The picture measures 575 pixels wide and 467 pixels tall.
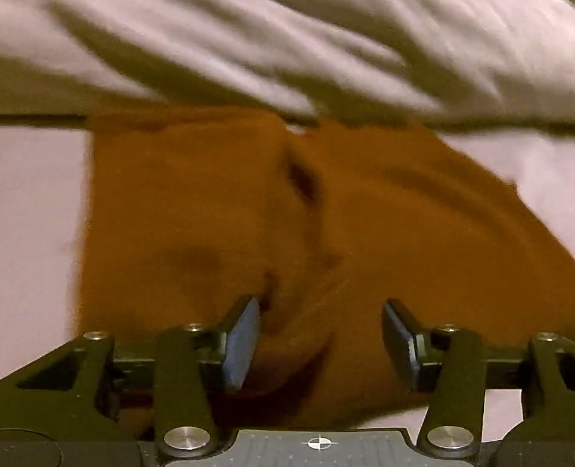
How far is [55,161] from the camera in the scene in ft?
1.072

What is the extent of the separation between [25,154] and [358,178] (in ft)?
0.916

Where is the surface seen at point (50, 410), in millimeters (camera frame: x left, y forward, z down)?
(42, 66, 31)

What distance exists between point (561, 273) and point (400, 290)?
0.419 ft

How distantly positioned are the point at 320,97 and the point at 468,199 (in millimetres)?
162

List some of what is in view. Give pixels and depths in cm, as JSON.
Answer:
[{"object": "rolled-up duvet", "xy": [257, 34], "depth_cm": 36.8}, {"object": "rust-brown garment", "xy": [353, 225], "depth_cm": 29.4}]

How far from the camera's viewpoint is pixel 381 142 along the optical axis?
0.392 m

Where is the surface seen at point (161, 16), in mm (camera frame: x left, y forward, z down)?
(115, 353, -190)

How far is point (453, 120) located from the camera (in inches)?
17.62

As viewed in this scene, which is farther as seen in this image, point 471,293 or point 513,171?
point 513,171

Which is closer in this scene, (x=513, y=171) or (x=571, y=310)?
(x=571, y=310)

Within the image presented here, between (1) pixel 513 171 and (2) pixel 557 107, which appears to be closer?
(1) pixel 513 171

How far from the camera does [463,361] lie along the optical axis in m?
0.086

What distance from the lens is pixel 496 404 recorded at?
0.225m

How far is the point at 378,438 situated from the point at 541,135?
532mm

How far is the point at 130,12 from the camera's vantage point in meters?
0.342

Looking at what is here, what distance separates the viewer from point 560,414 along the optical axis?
6.0 centimetres

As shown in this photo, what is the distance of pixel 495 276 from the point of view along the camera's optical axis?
0.905ft
